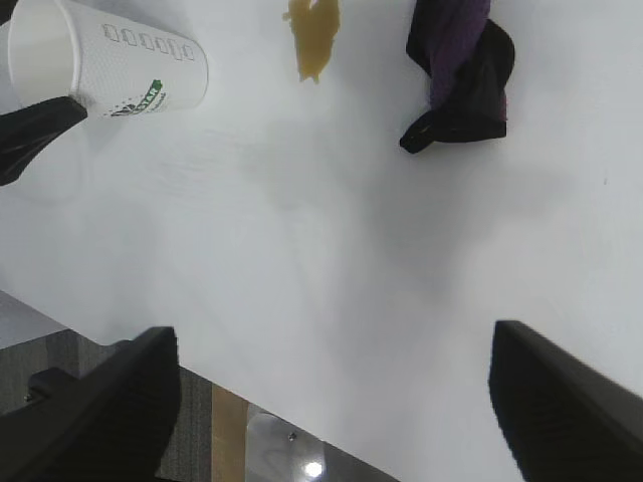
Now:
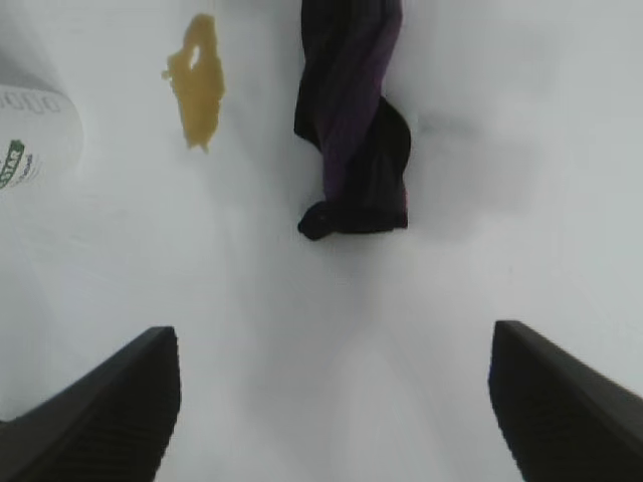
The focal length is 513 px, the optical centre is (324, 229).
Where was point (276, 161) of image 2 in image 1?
[382, 87]
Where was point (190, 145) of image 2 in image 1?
[302, 78]
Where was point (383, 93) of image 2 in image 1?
[490, 14]
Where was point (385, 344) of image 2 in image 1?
[477, 255]
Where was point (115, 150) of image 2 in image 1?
[234, 88]
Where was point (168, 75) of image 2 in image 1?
[288, 17]
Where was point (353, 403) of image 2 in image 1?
[442, 313]
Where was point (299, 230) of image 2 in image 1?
[400, 145]
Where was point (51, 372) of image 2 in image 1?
[160, 296]
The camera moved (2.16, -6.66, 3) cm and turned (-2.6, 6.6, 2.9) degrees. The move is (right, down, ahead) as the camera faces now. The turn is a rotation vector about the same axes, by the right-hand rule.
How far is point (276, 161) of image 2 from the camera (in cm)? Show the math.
Match in image 1: (382, 87)
Lens distortion: small
Without the rotation = (382, 87) rotated by (2.6, -6.6, -2.9) degrees = (315, 61)
Shift in y = 61 − 161 = -100 px
Pixels from centre = 61 − 229 = -168 px
Depth = (focal length × move down − pixels from centre × move ahead) ÷ shift = (513 × (-6.66) − (-168) × 3) ÷ (-100) = (-3416.58 − (-504)) ÷ (-100) = -2912.58 ÷ (-100) = 29.1 cm
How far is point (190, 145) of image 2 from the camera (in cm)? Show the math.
Match in image 1: (302, 78)
Lens distortion: small
Without the rotation = (302, 78) rotated by (2.6, -6.6, -2.9) degrees = (233, 53)
Shift in y = 53 − 145 = -92 px
Pixels from centre = 53 − 229 = -176 px
Depth = (focal length × move down − pixels from centre × move ahead) ÷ shift = (513 × (-6.66) − (-176) × 3) ÷ (-92) = (-3416.58 − (-528)) ÷ (-92) = -2888.58 ÷ (-92) = 31.4 cm
